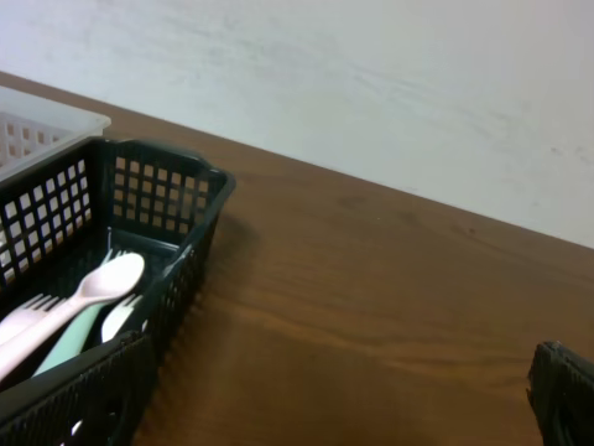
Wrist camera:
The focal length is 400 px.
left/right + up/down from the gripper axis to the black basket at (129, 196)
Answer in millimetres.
183 left and 53 down
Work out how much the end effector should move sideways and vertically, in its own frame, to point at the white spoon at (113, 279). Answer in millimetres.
165 left and 88 down
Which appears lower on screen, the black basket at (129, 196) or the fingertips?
the fingertips
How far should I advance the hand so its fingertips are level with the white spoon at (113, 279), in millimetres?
173
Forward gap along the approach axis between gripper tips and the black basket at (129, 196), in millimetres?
250
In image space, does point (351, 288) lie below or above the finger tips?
above
